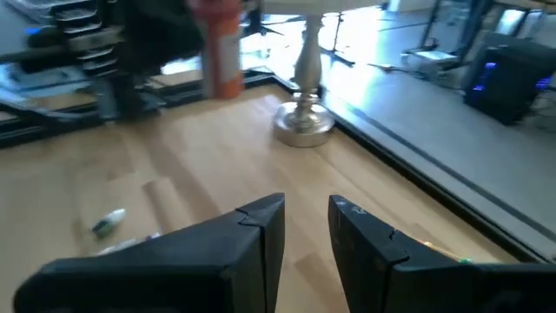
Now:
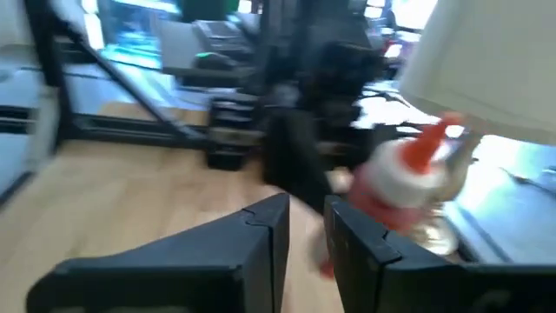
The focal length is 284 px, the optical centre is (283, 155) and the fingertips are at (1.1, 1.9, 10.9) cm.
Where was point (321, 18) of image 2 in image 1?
out of view
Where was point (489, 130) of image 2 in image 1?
[323, 10]
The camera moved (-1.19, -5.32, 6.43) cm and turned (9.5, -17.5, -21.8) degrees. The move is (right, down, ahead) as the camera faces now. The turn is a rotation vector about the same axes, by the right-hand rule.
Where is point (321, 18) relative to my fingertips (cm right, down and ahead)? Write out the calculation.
Same point in image 1: out of view, so can't triangulate
Estimated depth ≈ 23.7 cm
Right of the camera ≈ 3.1 cm
Down from the camera ≈ -11.6 cm
Offset = (right, down, depth) - fingertips = (3.1, -11.6, 23.7) - (1.1, 1.9, 10.9) = (2.0, -13.5, 12.8) cm
Would the fingertips close on that exact spot? no
